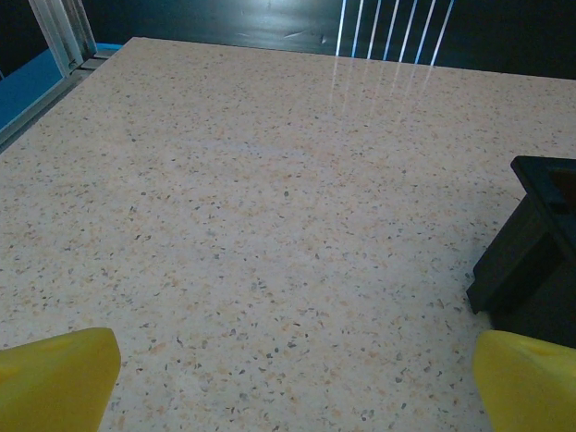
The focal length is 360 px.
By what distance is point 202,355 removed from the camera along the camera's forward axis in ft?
0.57

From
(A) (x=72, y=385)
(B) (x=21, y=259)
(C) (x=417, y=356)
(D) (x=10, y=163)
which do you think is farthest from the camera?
(D) (x=10, y=163)

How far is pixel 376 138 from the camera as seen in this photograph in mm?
308

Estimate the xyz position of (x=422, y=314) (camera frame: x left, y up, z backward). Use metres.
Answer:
(-0.073, -0.053, -0.194)

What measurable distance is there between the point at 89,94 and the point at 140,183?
151 mm

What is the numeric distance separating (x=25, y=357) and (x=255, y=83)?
1.106ft

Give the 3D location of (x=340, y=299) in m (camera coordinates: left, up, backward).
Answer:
(-0.029, -0.046, -0.198)

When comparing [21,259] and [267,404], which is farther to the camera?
[21,259]

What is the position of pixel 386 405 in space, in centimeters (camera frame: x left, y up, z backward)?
(-4.4, -8.6, -16.1)

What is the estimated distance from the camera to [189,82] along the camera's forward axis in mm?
365

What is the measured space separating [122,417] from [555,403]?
0.16 meters

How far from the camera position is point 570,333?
0.13 m

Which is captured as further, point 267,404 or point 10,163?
point 10,163

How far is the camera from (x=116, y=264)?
20.9 cm

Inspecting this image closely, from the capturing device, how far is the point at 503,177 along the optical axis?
27.9 centimetres

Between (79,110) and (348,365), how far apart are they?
31.2cm

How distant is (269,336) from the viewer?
0.18 meters

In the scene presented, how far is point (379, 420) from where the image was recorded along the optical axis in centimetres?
15.7

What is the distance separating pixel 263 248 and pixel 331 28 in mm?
304

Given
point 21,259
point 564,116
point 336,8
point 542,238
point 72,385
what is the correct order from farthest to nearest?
1. point 336,8
2. point 564,116
3. point 21,259
4. point 542,238
5. point 72,385

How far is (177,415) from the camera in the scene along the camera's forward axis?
155mm

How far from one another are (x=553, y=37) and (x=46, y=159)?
505 mm

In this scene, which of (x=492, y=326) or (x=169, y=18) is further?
(x=169, y=18)
